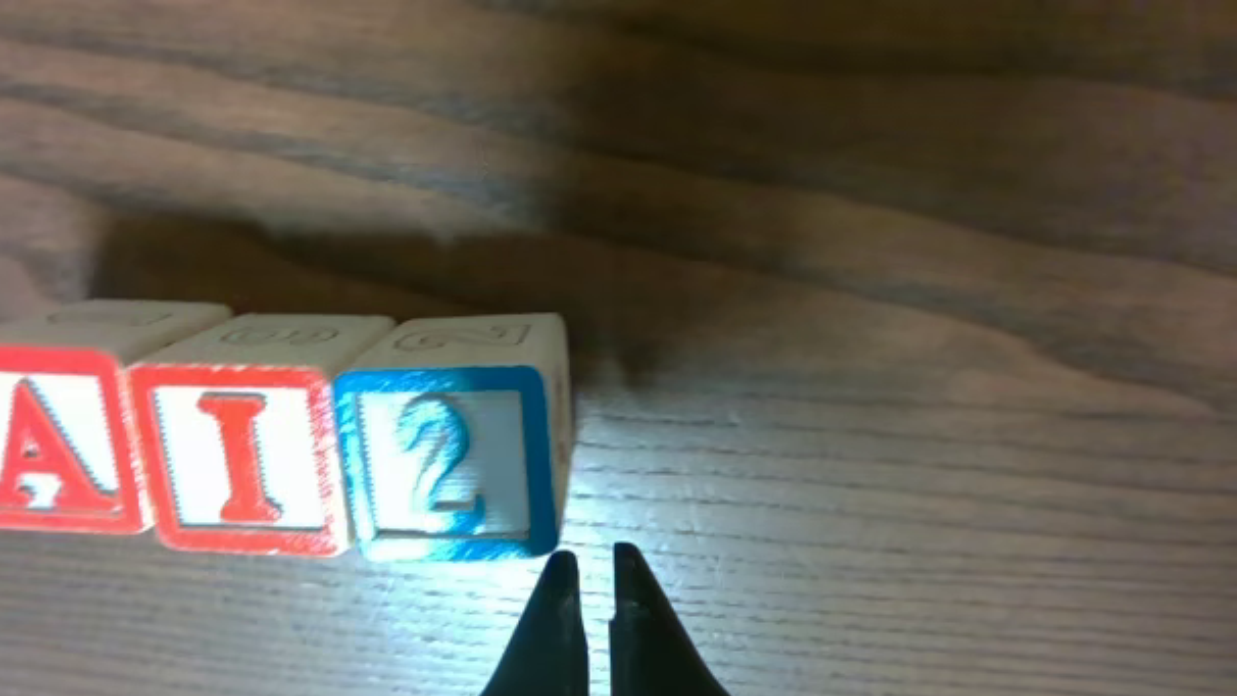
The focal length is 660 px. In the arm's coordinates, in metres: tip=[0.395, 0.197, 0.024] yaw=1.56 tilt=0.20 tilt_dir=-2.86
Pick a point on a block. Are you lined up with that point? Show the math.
Block: at (27, 376)
Where the gripper would land: (588, 506)
Error right in the image: about -0.078 m
Error up in the image: about 0.032 m
Image right, in the arm's axes = (cos(yaw), sin(yaw)) = (cos(1.56), sin(1.56)) = (0.011, 1.000)
Image up, in the arm's axes = (-sin(yaw), cos(yaw)) = (-1.000, 0.011)
Move = error right * image right + error up * image up = -0.078 * (0.011, 1.000) + 0.032 * (-1.000, 0.011) = (-0.033, -0.078) m
New position = tip + move = (0.395, 0.197) + (-0.033, -0.078) = (0.362, 0.119) m
Distance to move = sqrt((-0.033)^2 + (-0.078)^2) = 0.085 m
Lined up (within 0.02 m)? 0.085 >= 0.02, so no
